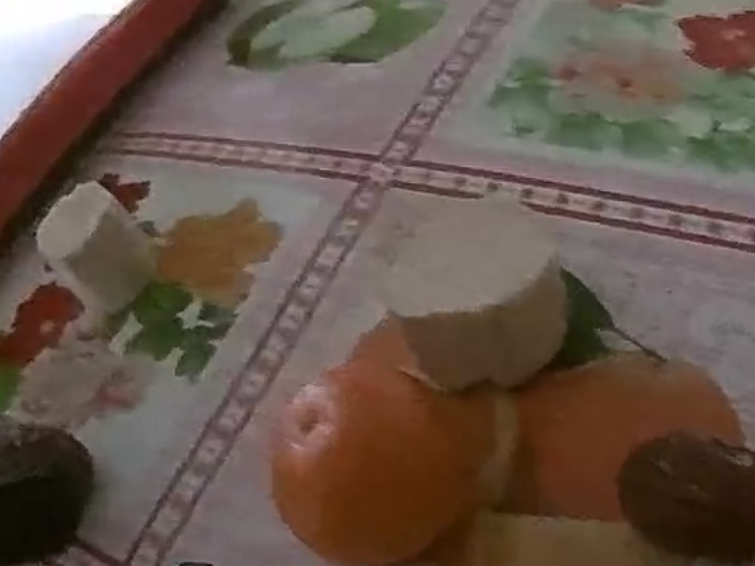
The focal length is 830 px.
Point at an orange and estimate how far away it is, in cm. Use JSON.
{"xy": [593, 414], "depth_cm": 15.8}
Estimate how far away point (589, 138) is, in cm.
20.2
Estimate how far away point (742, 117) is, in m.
0.196
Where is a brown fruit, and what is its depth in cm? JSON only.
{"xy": [690, 493], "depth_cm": 13.0}
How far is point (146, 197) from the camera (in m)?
0.232
